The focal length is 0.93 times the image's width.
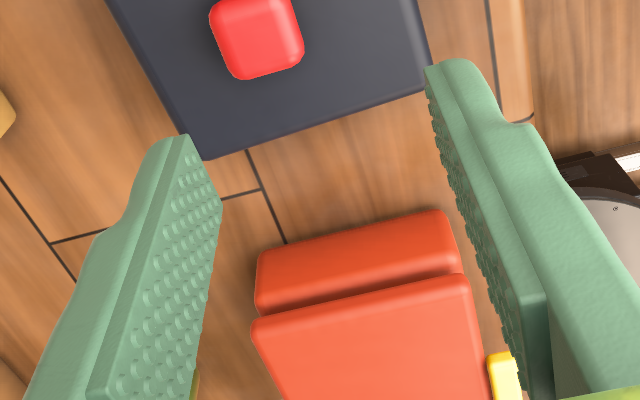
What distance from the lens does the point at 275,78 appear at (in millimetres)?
256

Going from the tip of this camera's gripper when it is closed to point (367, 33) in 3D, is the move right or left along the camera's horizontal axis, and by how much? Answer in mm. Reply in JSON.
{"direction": "right", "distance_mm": 21}

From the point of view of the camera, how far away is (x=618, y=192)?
1041 millimetres

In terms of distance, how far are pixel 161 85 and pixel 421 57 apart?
11.2 centimetres

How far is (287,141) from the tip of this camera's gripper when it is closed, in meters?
0.19

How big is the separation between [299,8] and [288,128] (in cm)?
5.5

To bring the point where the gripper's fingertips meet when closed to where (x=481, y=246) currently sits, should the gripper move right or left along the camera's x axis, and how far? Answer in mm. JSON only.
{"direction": "right", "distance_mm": 26}

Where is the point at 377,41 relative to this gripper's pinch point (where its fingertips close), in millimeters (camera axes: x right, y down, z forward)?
(25, -47, 103)

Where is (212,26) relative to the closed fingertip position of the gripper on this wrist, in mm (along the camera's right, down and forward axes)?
(-39, -46, 77)

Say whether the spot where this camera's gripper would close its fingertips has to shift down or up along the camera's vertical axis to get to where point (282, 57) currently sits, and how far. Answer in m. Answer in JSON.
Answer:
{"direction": "up", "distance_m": 0.035}

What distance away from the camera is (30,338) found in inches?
16.47

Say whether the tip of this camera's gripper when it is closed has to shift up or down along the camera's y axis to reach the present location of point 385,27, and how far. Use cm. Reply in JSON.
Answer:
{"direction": "up", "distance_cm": 5.2}

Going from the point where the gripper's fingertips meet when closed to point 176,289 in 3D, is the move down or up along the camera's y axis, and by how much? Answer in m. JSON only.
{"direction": "down", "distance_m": 0.035}

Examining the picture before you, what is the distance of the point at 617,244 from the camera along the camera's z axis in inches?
42.19

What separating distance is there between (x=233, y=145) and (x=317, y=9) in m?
0.07

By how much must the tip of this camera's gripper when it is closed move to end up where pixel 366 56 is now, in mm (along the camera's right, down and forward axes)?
(21, -42, 106)

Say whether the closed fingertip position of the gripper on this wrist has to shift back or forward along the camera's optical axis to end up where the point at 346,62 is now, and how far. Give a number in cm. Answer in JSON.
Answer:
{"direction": "forward", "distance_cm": 10.8}

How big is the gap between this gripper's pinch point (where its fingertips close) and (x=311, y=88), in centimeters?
11.8

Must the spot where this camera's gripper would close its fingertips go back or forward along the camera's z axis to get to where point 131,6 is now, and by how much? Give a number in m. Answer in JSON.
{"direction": "forward", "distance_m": 0.091}

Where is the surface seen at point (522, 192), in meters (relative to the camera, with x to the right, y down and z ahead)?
(0.029, -0.001, 0.085)
